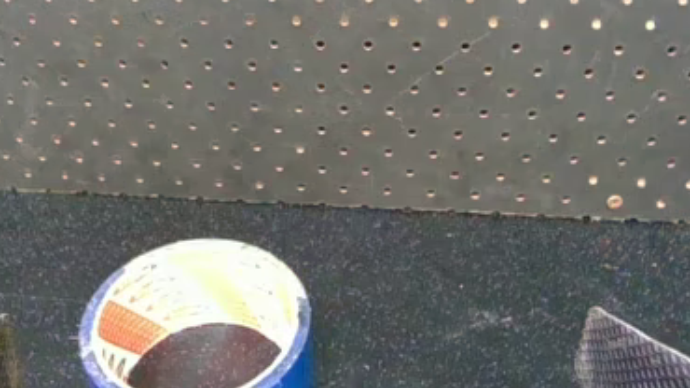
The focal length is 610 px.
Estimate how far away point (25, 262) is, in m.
0.345
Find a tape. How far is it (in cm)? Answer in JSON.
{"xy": [204, 286], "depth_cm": 28.3}
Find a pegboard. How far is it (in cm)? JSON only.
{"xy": [474, 2], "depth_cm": 30.8}
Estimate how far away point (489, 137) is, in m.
0.338
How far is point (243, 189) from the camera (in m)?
0.379
